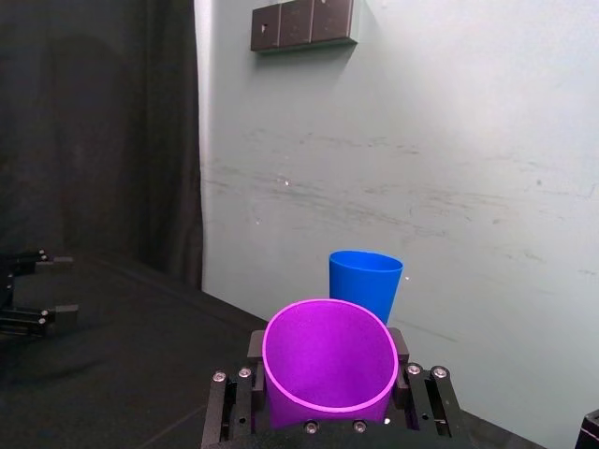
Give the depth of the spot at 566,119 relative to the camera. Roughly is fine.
53 centimeters

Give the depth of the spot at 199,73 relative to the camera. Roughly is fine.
100 centimeters

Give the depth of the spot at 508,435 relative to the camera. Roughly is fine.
37 centimeters

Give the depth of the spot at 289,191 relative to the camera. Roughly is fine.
87 centimeters

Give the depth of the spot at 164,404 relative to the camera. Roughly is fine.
37 centimeters

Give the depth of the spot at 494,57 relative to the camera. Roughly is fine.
58 centimeters

